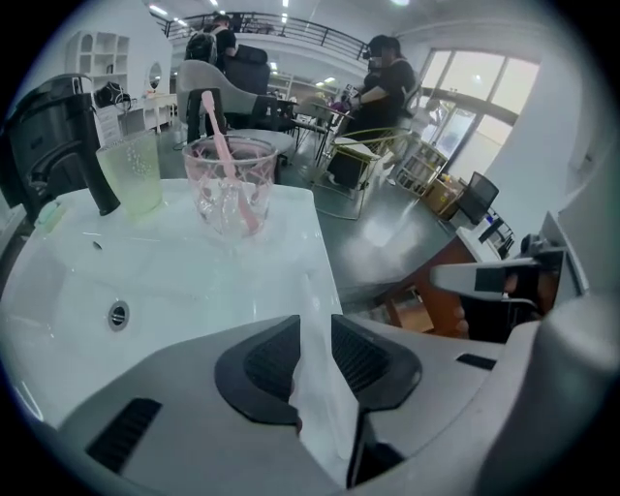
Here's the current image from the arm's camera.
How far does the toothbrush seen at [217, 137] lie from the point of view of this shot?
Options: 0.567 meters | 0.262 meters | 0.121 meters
0.121 meters
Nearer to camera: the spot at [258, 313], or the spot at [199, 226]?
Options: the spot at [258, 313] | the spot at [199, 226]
the spot at [258, 313]
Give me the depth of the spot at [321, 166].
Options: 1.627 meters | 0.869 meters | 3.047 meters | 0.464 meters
1.627 meters
